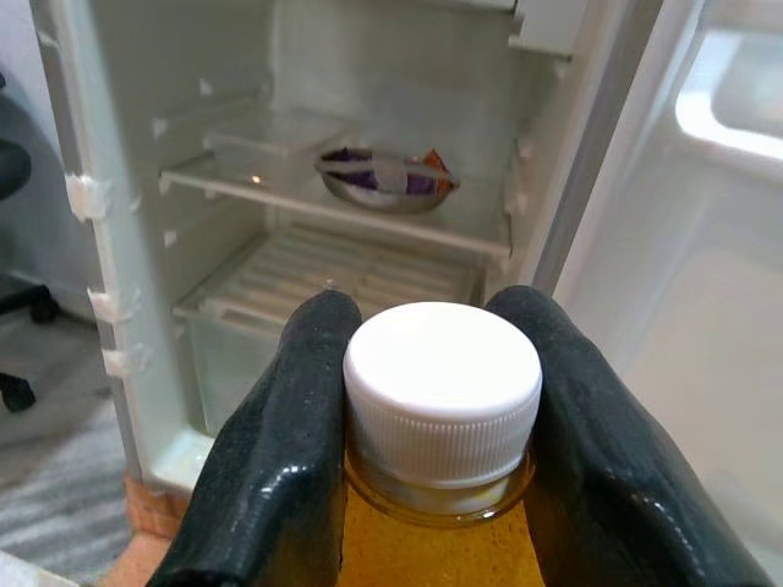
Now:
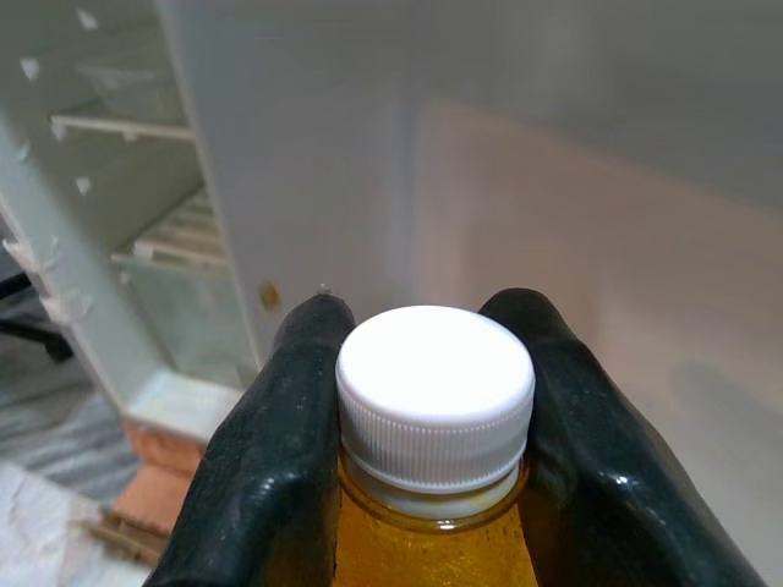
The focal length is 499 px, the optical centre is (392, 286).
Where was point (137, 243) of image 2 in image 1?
[209, 301]
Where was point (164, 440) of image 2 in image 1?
[174, 506]
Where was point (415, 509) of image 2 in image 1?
moved
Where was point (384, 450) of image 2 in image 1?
moved
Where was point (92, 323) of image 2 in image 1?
[145, 378]
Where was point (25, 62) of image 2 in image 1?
[156, 122]
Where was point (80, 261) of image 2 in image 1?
[150, 313]
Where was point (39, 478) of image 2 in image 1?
out of view
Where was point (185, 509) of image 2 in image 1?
on the gripper
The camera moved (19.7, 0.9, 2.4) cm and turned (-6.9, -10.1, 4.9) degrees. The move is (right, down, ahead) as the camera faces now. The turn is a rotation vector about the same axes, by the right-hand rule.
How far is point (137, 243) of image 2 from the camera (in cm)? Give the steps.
In image 1: (209, 301)
Lens distortion: small
Without the rotation = (209, 301) rotated by (6.9, 10.1, -4.9) degrees = (303, 253)
Parallax in x = 303 - 137 = 166 px
Pixels from centre = 303 - 392 = -89 px
Depth = (focal length · move right - pixels from centre · move ahead) / parallax = (499 · 19.7 - (-89) · 2.4) / 166 = (9830.3 - (-213.6)) / 166 = 10043.9 / 166 = 60.5 cm
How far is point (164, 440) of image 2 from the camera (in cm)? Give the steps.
In image 1: (174, 506)
Lens distortion: small
Without the rotation = (174, 506) rotated by (6.9, 10.1, -4.9) degrees = (294, 440)
Parallax in x = 294 - 164 = 130 px
Pixels from centre = 294 - 392 = -98 px
Depth = (focal length · move right - pixels from centre · move ahead) / parallax = (499 · 19.7 - (-98) · 2.4) / 130 = (9830.3 - (-235.2)) / 130 = 10065.5 / 130 = 77.4 cm
